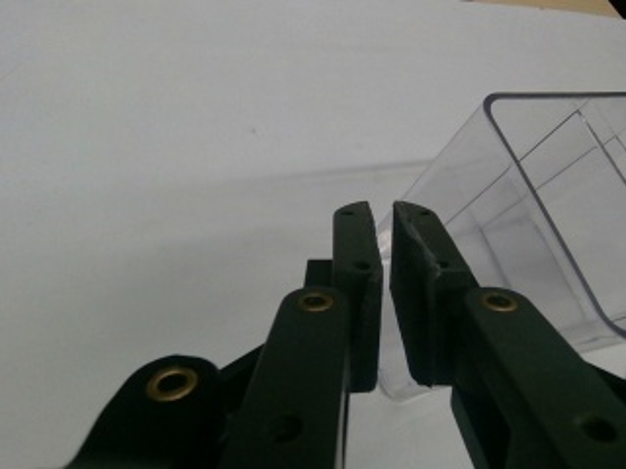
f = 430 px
For the spot at (441,366) and the spot at (16,401), which is farther from the camera? Format: JSON
=> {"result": "spot at (16,401)"}
how much behind the spot at (79,317) is the spot at (257,59)
Answer in centimetres. Format: JSON
=> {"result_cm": 7.6}
Is the spot at (220,137) at a shallower depth than the container seen at (603,204)? Format: JSON
=> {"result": false}
